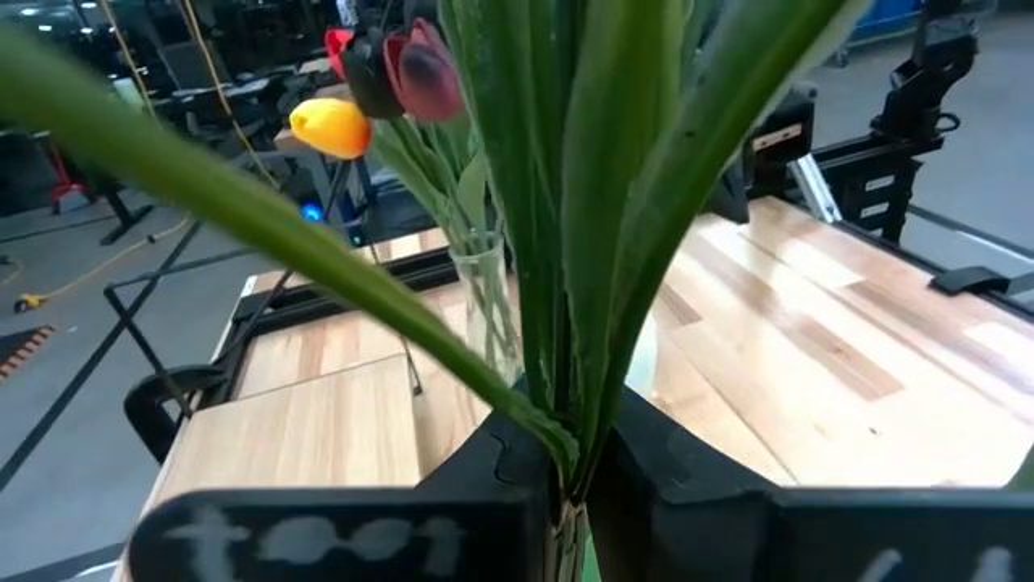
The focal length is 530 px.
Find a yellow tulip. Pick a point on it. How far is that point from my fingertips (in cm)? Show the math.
Where the fingertips would meet: at (568, 387), depth ≈ 11.0 cm
Yellow tulip: at (332, 126), depth ≈ 28.2 cm
Ahead = object depth − fingertip depth = 28.2 − 11.0 = 17.2 cm
Right of the fingertips ≈ -11.2 cm
Down from the fingertips ≈ -11.1 cm
Distance = √(ahead² + right² + down²) = √(17.2² + (-11.2)² + (-11.1)²) = 23.3 cm
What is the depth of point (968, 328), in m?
0.45
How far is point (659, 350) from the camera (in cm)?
49.9
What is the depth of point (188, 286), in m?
2.79
